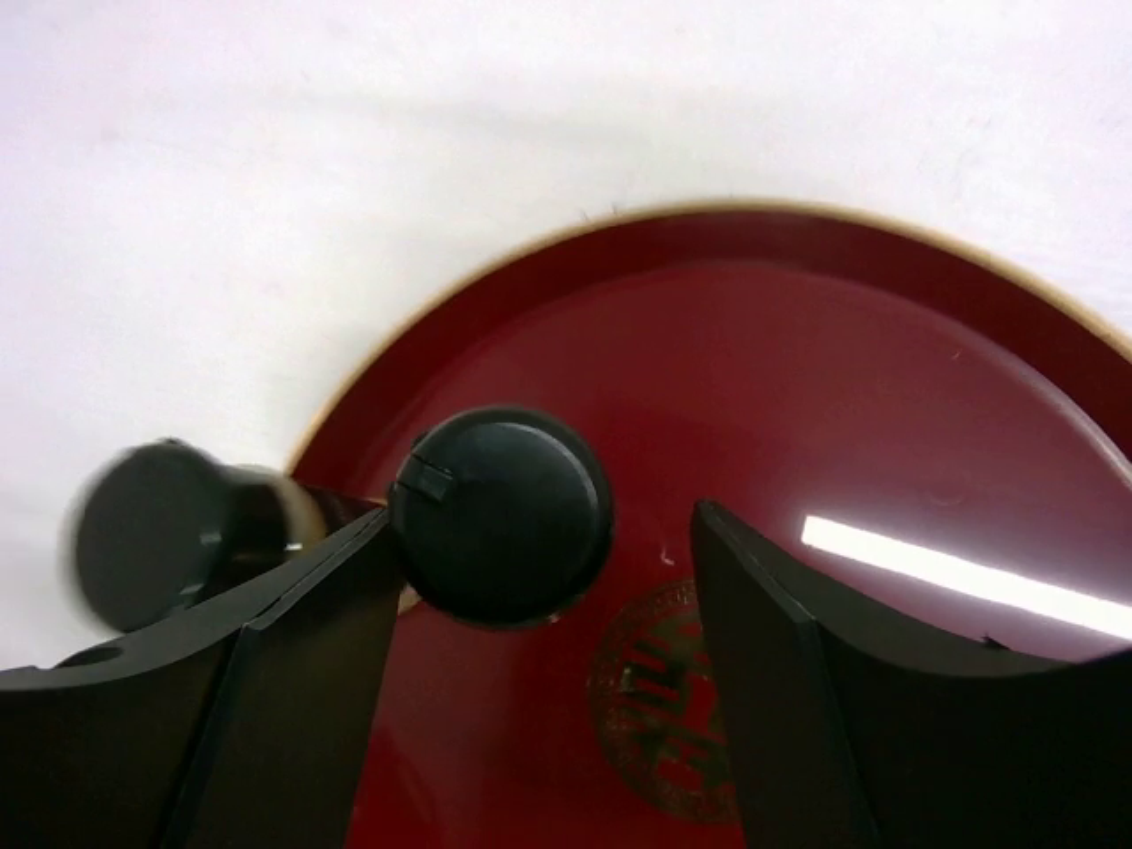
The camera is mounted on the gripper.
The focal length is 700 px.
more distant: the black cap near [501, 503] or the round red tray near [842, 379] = The round red tray.
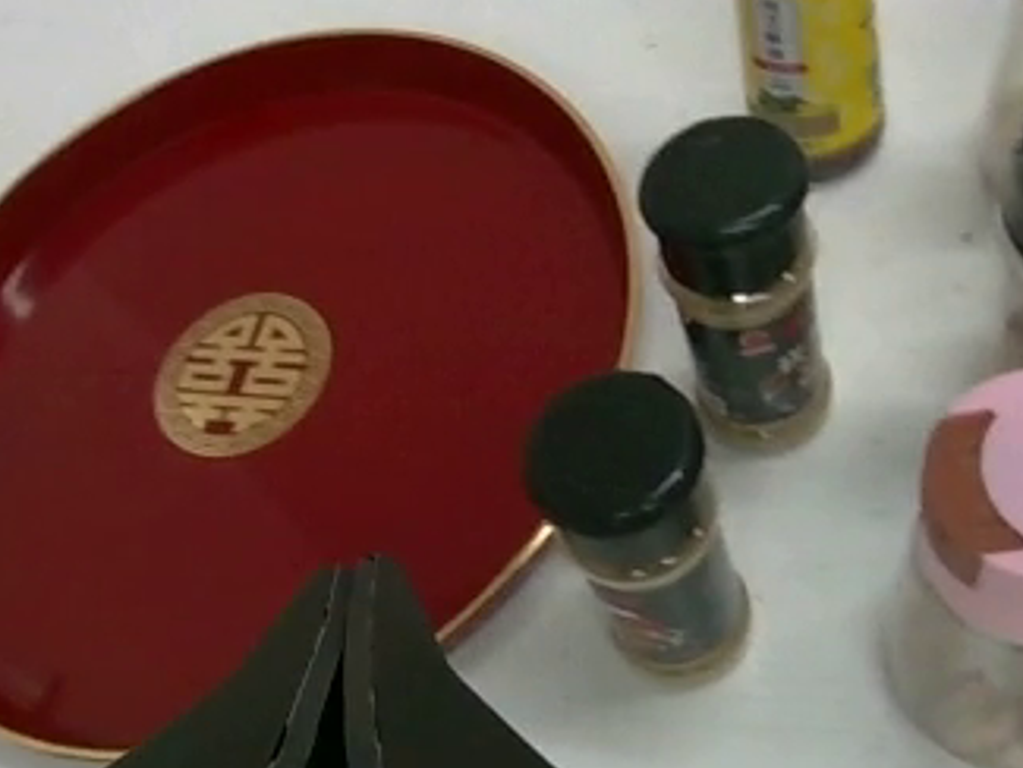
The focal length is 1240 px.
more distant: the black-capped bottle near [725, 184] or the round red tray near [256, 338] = The round red tray.
